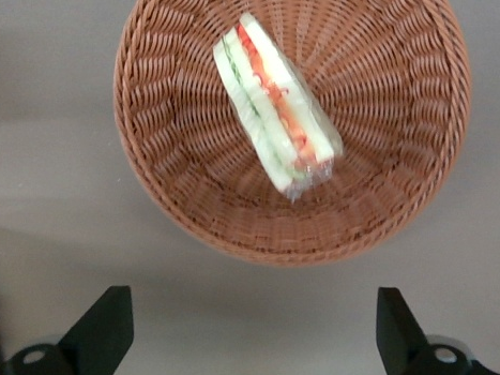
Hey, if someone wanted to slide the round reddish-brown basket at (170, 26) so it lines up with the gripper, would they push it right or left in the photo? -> Right
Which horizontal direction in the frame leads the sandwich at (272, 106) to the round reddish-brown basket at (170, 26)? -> Left
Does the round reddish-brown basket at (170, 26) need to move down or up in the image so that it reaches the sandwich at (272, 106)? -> Down
